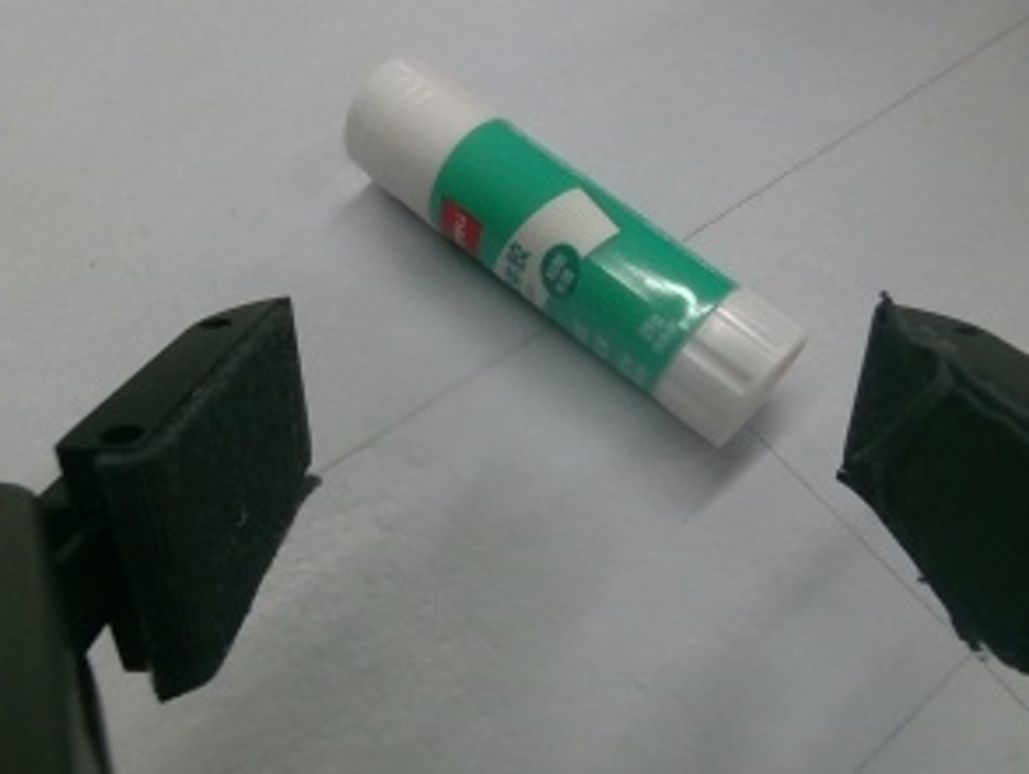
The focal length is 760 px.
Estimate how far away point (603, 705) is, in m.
0.120
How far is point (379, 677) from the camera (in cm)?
12.1
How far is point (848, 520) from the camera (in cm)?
13.5
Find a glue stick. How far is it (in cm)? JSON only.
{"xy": [575, 250], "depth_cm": 13.1}
